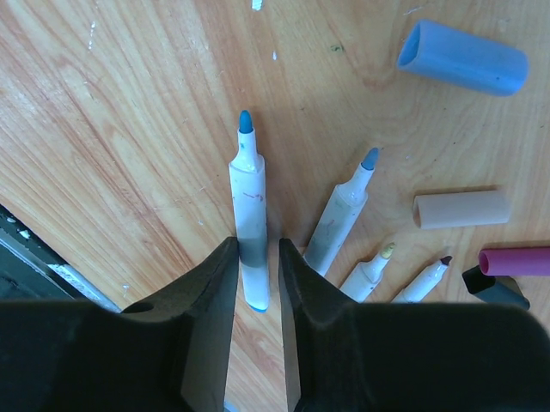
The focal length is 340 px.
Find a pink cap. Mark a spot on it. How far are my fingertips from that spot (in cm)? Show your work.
Where the fingertips would meet: pixel (258, 247), depth ≈ 14.9 cm
Pink cap: pixel (524, 261), depth ≈ 13.6 cm
Ahead = object depth - fingertip depth = 13.6 - 14.9 = -1.3 cm
Right of the fingertips ≈ 11.0 cm
Down from the fingertips ≈ 0.4 cm
Distance = sqrt(ahead^2 + right^2 + down^2) = sqrt((-1.3)^2 + 11.0^2 + 0.4^2) = 11.1 cm
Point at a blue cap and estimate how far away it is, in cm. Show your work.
Location: (438, 51)
Edges: (405, 42), (527, 76)
Size in pixels = sqrt((527 - 405)^2 + (76 - 42)^2) = 127 px
True size ≈ 3.2 cm
Distance = focal length * true size / size in pixels = 340 * 3.2 / 127 = 8.6 cm
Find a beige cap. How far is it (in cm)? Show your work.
Location: (470, 208)
Edges: (461, 193), (463, 225)
Size in pixels = sqrt((463 - 461)^2 + (225 - 193)^2) = 32 px
True size ≈ 1.2 cm
Distance = focal length * true size / size in pixels = 340 * 1.2 / 32 = 12.8 cm
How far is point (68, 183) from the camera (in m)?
0.137
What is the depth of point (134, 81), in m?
0.104
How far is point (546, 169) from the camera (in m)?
0.114
